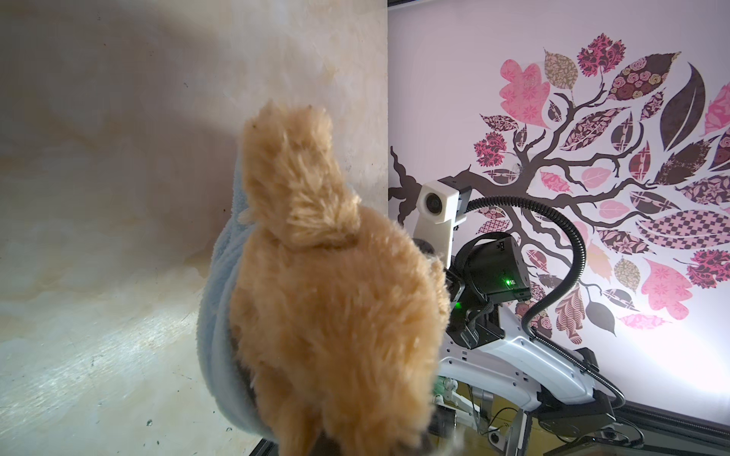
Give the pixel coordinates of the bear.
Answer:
[335, 315]

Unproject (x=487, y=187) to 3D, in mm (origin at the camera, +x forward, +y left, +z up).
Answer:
(707, -328, 76)

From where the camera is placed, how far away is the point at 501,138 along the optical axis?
67.6cm

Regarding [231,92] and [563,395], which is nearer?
[231,92]

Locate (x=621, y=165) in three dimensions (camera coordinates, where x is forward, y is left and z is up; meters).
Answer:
(0.597, -0.592, 0.114)

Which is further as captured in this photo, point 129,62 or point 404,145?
point 404,145

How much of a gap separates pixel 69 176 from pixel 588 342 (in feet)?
3.22

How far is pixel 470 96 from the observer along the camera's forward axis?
0.69 m

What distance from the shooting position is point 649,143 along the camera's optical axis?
1.878 feet

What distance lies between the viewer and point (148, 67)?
0.580 ft

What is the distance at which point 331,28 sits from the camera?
0.40m

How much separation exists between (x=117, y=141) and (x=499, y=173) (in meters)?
0.74

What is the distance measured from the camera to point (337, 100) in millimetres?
430

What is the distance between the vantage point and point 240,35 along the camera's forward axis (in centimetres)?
24.5

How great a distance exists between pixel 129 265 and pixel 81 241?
0.03m

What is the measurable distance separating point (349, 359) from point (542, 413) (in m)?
0.53

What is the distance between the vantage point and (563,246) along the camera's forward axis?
664mm

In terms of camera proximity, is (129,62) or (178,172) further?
(178,172)
